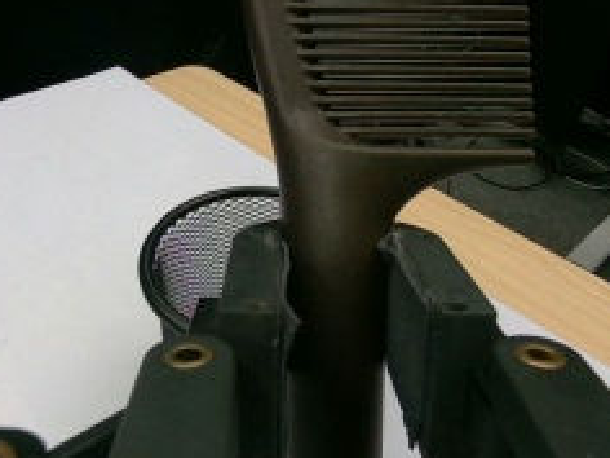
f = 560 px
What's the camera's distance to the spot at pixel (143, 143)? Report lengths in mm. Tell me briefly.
Approximately 447 mm.

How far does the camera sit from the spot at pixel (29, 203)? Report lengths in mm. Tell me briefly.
About 377 mm.

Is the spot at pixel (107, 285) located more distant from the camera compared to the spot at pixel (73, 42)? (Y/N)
N

